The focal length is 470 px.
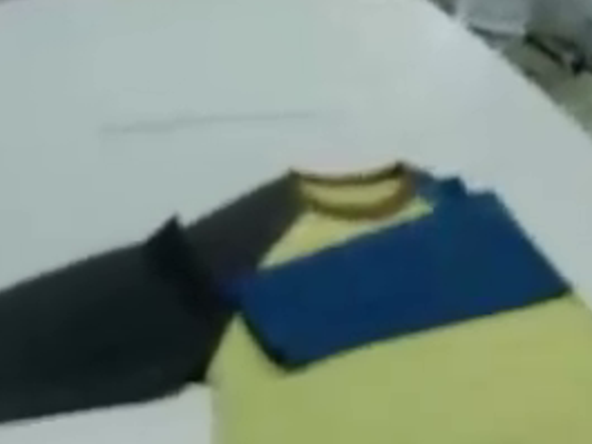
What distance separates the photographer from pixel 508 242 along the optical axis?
44.4 centimetres

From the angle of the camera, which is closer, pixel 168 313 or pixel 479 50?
pixel 168 313

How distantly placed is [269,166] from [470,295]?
23.3 centimetres

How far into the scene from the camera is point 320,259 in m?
0.392

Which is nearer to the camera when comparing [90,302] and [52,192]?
[90,302]

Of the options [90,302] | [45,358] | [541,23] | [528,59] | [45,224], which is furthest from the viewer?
[528,59]

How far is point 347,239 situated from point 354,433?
0.178m

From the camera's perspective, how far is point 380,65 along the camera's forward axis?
0.719 metres

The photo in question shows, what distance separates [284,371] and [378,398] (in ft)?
0.221

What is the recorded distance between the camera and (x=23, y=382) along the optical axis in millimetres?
277

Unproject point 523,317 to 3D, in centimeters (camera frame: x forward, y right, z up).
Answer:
(37.8, 20.0, -8.2)

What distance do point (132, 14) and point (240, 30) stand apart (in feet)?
0.684

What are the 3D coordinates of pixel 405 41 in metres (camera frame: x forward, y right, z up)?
(0.834, 0.186, 0.345)

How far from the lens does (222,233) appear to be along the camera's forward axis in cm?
39.9

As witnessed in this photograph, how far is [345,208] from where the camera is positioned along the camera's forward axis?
44.4cm

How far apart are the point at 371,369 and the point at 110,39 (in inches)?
25.13

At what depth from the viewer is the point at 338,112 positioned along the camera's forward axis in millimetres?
582

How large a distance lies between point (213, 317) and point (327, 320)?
8.5 centimetres

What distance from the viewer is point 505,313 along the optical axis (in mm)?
378

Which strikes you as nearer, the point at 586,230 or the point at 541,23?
the point at 586,230

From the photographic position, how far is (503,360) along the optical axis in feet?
1.117

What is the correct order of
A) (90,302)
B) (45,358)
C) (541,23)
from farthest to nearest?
1. (541,23)
2. (90,302)
3. (45,358)

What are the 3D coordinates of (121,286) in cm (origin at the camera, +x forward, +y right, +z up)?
(34.7, -13.6, -4.4)
